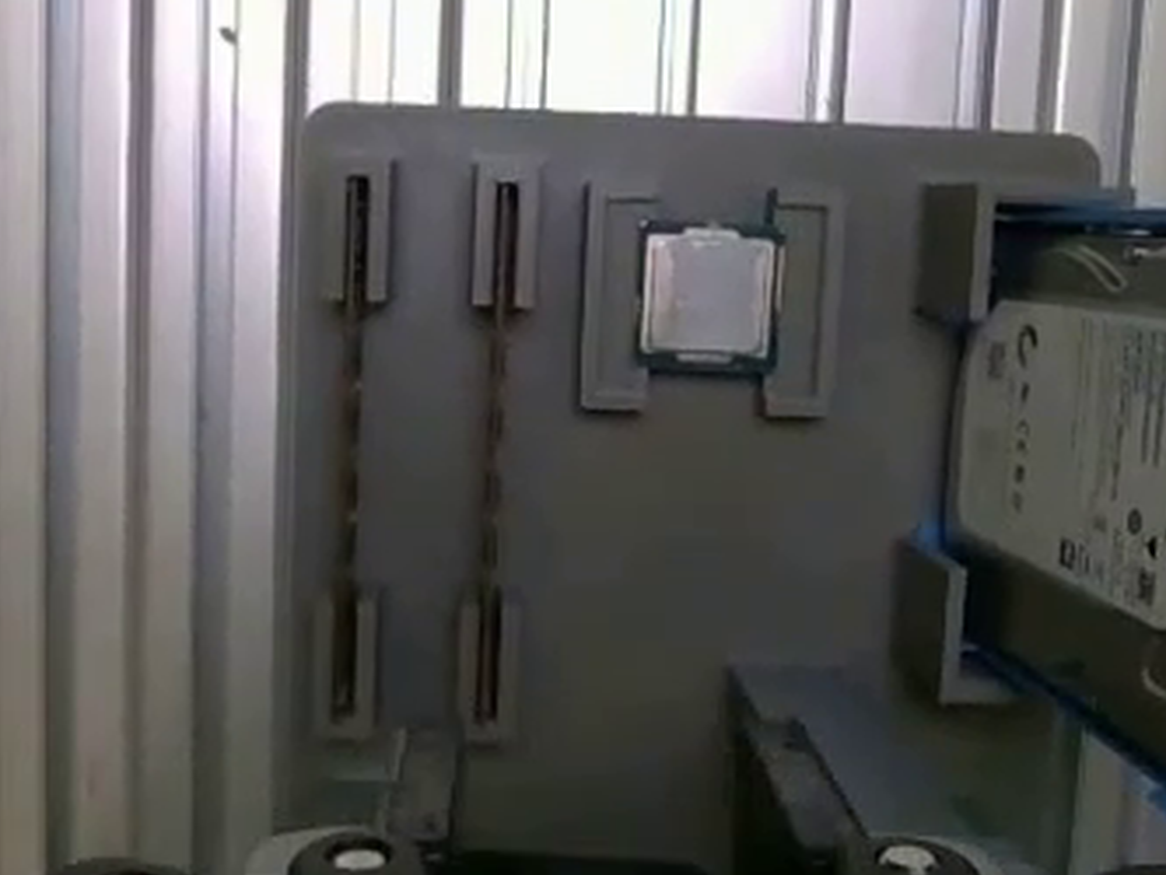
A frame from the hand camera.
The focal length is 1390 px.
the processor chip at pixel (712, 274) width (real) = 0.033m
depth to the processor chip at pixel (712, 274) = 0.345m
